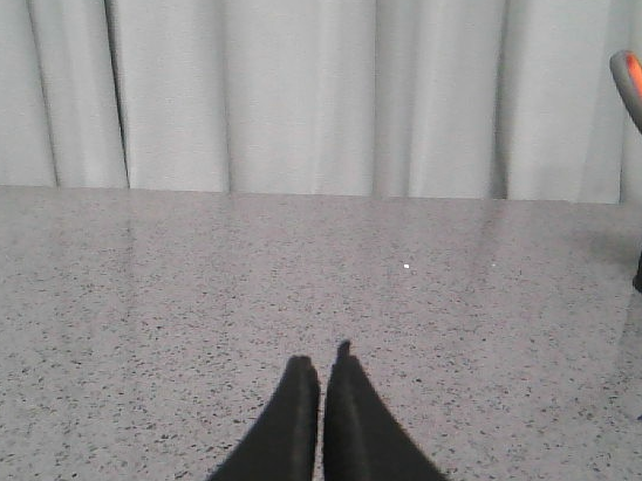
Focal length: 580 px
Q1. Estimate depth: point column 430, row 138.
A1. 24.6 inches.

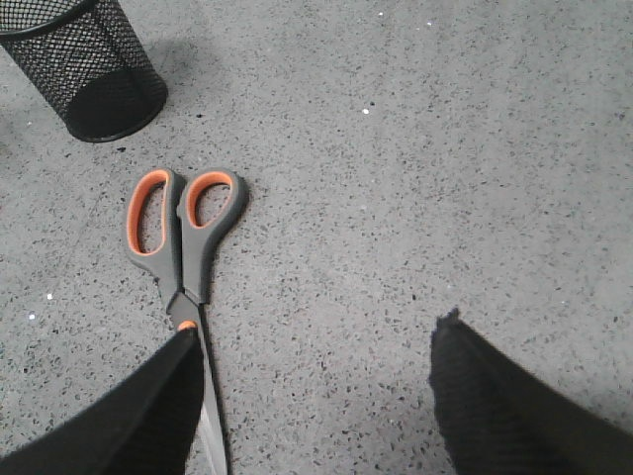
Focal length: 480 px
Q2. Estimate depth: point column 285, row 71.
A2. 15.1 inches.

